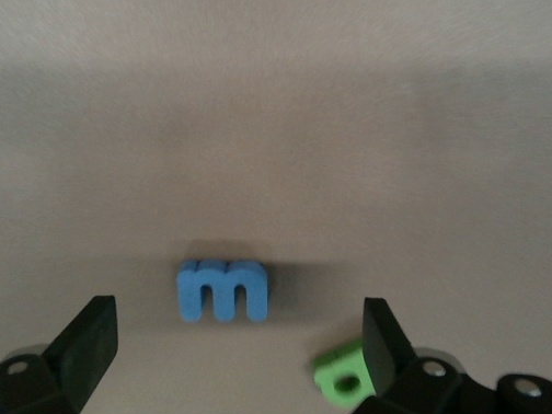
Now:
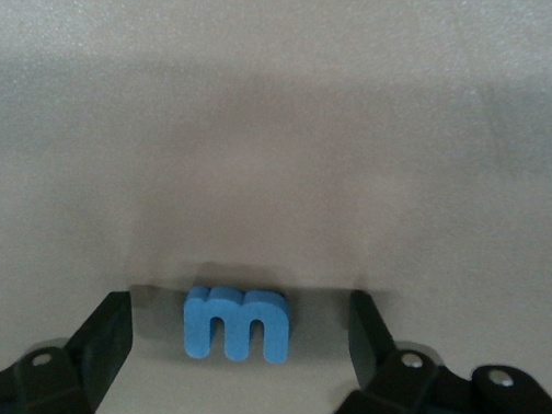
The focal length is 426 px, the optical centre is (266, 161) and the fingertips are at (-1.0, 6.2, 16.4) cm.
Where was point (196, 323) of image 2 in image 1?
[188, 291]
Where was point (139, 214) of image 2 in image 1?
[134, 201]
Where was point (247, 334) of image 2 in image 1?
[232, 298]
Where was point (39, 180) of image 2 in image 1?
[46, 177]
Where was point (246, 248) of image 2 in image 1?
[228, 225]
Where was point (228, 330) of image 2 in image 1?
[216, 295]
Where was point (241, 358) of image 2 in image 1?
[228, 319]
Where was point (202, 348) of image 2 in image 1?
[194, 312]
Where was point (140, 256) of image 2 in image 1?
[136, 238]
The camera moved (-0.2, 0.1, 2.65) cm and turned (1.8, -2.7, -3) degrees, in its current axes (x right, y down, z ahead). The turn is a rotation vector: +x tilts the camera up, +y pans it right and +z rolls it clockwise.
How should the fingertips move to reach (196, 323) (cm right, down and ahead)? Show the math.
Same point in image 1: (188, 291)
Lens distortion: small
Without the rotation = (188, 291) rotated by (-1.8, 2.7, 3) degrees = (201, 301)
Parallax in y = 301 - 323 = -22 px
Pixels from centre = 301 - 161 = 140 px
Depth = (focal length · move down - pixels from centre · move ahead) / parallax = (426 · 0.1 - 140 · 2.65) / (-22) = (42.6 - 371) / (-22) = -328.4 / (-22) = 14.9 cm
Right of the camera = (x - centre x) · depth / focal length = (196 - 266) · 14.9 / 426 = -2.4 cm
Down from the camera = (y - centre y) · depth / focal length = (323 - 161) · 14.9 / 426 = 5.7 cm
From the fingertips = (right, down, depth) - fingertips = (-2.4, 5.7, 14.9) - (-1.0, 6.2, 16.4) = (-1.4, -0.5, -1.5) cm
Between the fingers? yes
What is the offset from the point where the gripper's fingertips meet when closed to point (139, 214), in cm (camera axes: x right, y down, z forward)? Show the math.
Same point in image 1: (134, 201)
Lens distortion: small
Without the rotation = (134, 201) rotated by (-1.8, 2.7, 3) degrees = (153, 208)
Parallax in x = 153 - 139 = 14 px
Pixels from centre = 153 - 266 = -113 px
Depth = (focal length · move right - pixels from centre · move ahead) / parallax = (426 · (-0.2) - (-113) · 2.65) / 14 = (-85.2 - (-299.45)) / 14 = 214.25 / 14 = 15.3 cm
Right of the camera = (x - centre x) · depth / focal length = (139 - 266) · 15.3 / 426 = -4.6 cm
Down from the camera = (y - centre y) · depth / focal length = (214 - 161) · 15.3 / 426 = 1.9 cm
From the fingertips = (right, down, depth) - fingertips = (-4.6, 1.9, 15.3) - (-1.0, 6.2, 16.4) = (-3.6, -4.3, -1.1) cm
Between the fingers? no
